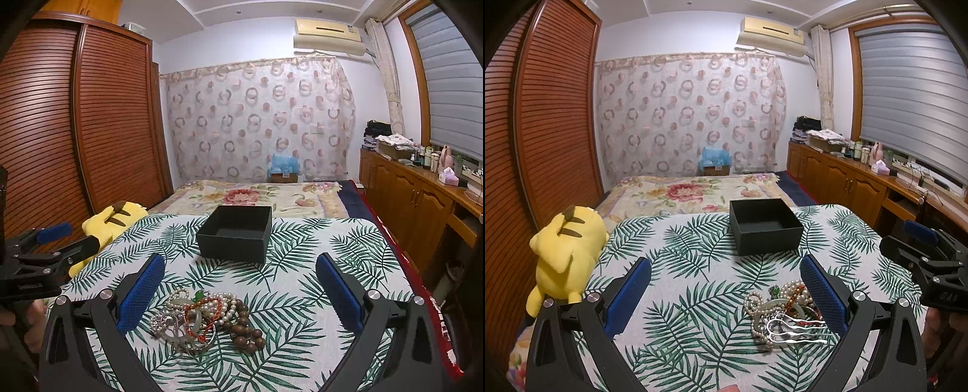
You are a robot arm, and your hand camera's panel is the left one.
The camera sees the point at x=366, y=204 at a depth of 103.6 cm.
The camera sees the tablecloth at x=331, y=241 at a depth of 35.7 cm.
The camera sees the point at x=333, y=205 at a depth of 110.8 cm.
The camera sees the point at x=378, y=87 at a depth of 145.6 cm.
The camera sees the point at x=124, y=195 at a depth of 103.4 cm.
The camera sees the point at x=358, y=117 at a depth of 171.3 cm.
